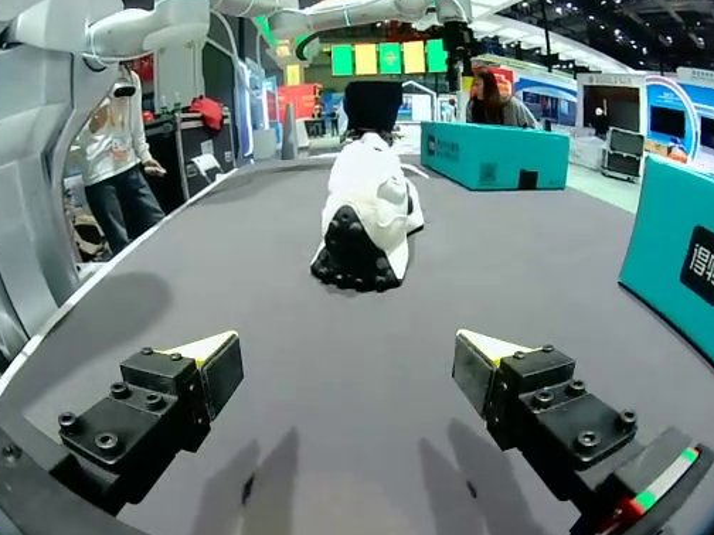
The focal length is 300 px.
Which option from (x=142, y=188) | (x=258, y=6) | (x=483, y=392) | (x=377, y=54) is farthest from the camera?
(x=377, y=54)

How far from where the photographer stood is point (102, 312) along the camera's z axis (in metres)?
0.227

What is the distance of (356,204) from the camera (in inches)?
9.68

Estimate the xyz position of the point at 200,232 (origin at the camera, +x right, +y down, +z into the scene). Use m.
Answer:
(-0.245, -0.049, 0.424)

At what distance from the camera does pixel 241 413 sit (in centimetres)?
15.4

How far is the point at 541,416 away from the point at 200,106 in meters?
2.733

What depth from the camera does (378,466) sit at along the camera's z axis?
0.420ft

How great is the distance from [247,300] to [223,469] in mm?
166

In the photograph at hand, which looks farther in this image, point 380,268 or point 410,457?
point 380,268

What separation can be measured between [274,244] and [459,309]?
9.63 inches

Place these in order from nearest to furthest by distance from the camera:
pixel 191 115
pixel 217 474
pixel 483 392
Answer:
pixel 483 392 → pixel 217 474 → pixel 191 115

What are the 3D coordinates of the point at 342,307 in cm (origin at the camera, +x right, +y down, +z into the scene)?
(-1.2, 3.4, 25.4)

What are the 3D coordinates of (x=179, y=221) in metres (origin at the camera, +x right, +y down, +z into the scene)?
(-0.329, -0.077, 0.482)

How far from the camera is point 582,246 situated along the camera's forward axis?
333 mm

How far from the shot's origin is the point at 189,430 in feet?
0.225

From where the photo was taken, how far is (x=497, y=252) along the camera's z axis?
33.5 centimetres

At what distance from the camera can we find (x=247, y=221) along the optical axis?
18.15 inches

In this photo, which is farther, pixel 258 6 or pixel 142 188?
pixel 142 188

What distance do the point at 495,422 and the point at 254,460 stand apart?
119 millimetres

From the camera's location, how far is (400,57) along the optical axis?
20.605 ft

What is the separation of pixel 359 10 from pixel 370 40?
25.194 feet

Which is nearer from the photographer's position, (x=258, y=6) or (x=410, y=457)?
(x=410, y=457)

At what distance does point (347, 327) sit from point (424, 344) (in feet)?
0.197
